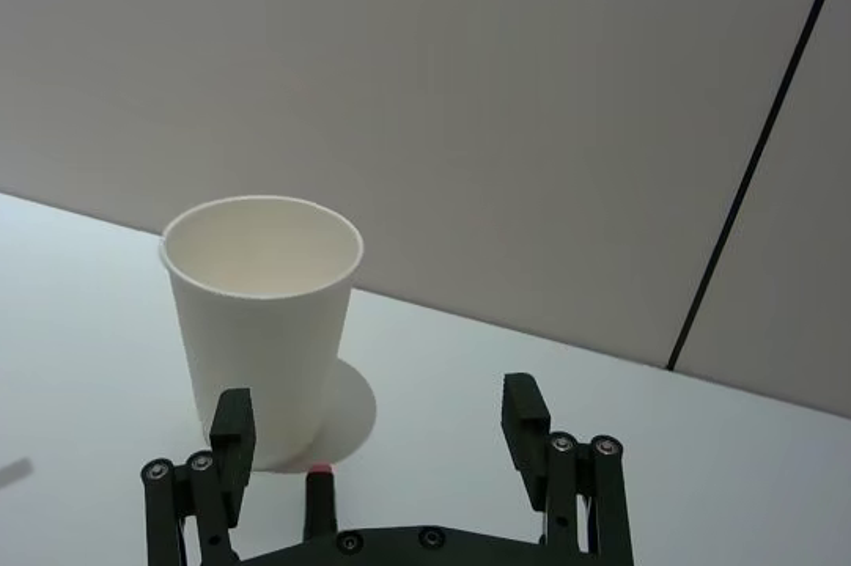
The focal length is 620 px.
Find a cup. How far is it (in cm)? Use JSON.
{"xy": [265, 316], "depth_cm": 23.4}
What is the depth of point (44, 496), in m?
0.274
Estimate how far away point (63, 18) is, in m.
0.424
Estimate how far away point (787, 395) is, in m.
0.353
